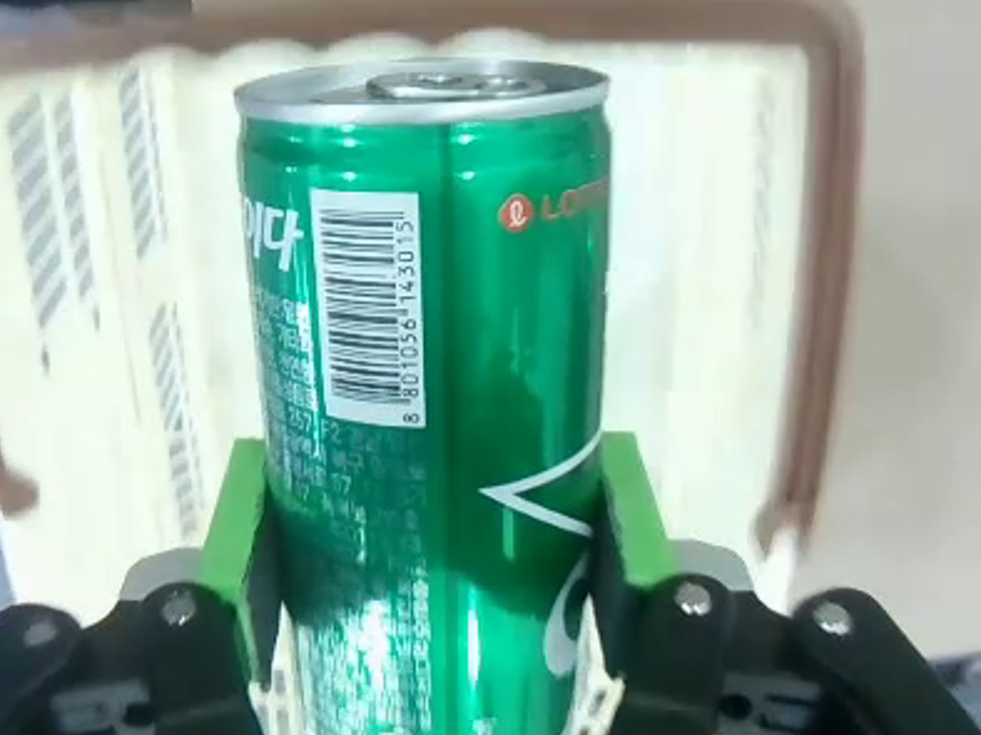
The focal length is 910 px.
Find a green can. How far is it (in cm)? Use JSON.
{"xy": [424, 195], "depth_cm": 10.2}
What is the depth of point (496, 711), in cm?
12.1
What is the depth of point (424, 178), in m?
0.102
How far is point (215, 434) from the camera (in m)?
0.463
